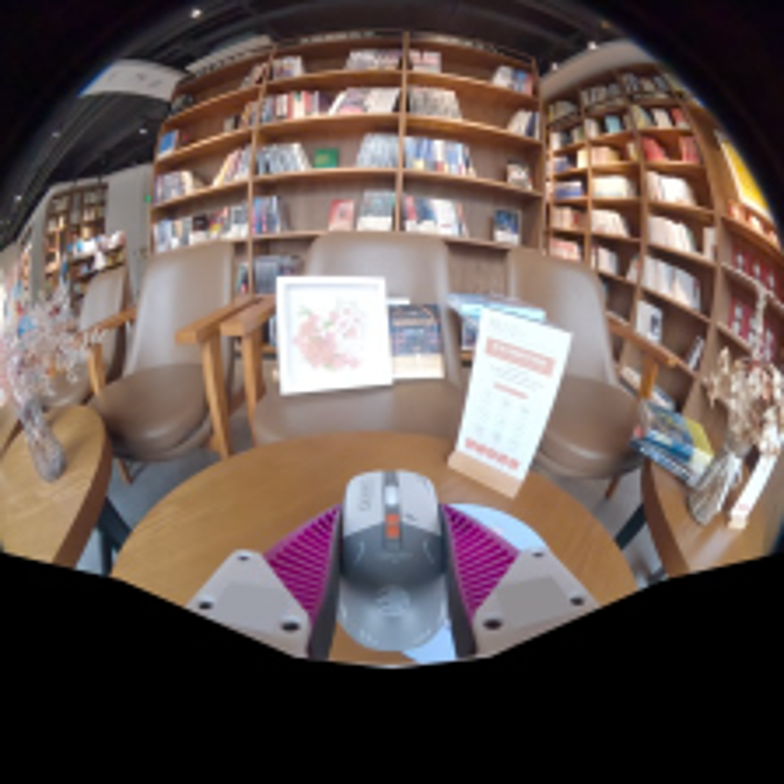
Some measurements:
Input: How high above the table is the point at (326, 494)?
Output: 0 millimeters
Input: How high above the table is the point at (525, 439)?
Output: 79 millimeters
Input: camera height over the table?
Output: 283 millimeters
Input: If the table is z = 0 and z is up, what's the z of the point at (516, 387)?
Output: 138 millimeters
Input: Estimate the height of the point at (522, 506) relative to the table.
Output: 0 millimeters
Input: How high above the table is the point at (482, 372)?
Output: 141 millimeters
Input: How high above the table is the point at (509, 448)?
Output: 58 millimeters
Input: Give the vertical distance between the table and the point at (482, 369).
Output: 144 millimeters
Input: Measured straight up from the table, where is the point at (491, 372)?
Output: 144 millimeters
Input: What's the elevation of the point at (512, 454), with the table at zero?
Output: 51 millimeters
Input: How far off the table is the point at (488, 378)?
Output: 136 millimeters
